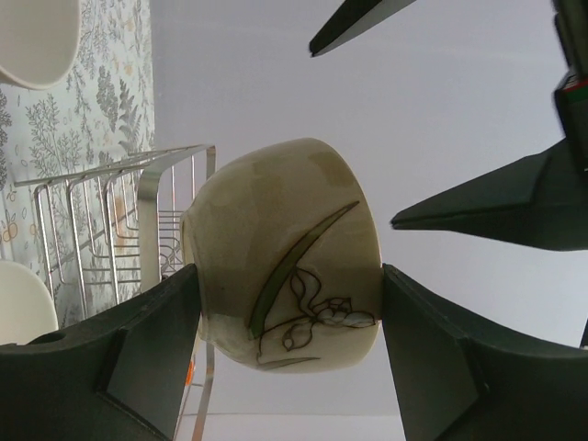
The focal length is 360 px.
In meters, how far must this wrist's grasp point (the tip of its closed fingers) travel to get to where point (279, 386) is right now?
0.77

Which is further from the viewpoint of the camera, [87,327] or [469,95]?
[469,95]

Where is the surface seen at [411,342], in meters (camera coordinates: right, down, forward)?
(0.034, 0.034, 0.105)

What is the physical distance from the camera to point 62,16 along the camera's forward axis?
0.22 metres

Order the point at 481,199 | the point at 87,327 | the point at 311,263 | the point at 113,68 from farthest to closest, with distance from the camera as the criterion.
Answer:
the point at 113,68 → the point at 481,199 → the point at 311,263 → the point at 87,327

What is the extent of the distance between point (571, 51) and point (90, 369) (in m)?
0.16

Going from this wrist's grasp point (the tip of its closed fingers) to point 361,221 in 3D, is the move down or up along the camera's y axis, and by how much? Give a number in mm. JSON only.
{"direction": "up", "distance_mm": 20}

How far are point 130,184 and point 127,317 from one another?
0.47 meters

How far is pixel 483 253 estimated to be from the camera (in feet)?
2.50

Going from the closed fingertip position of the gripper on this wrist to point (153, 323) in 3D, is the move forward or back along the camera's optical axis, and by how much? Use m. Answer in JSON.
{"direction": "back", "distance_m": 0.054}

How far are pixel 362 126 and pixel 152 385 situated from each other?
0.64m

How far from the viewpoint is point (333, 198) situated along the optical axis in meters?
0.14

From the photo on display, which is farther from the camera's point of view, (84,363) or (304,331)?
(304,331)

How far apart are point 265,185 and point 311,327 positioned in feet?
0.18

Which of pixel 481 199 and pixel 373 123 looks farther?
pixel 373 123

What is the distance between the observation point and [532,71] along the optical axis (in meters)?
0.66

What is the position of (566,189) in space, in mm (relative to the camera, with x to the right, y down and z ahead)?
(104, -13, 136)

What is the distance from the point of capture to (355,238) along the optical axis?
0.13m

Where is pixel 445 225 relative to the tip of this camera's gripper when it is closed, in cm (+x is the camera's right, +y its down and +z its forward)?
(6.9, -1.9, 1.1)

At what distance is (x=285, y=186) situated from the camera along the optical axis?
5.45 inches

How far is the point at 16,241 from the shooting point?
271 mm

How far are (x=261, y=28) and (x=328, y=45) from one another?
0.52 meters

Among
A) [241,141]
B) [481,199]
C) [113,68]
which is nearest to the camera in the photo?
[481,199]

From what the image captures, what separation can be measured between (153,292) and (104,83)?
0.39 meters

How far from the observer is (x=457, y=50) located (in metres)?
0.64

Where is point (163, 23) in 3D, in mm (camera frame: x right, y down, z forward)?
(-216, -333, 592)

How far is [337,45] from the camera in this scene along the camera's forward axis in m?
0.17
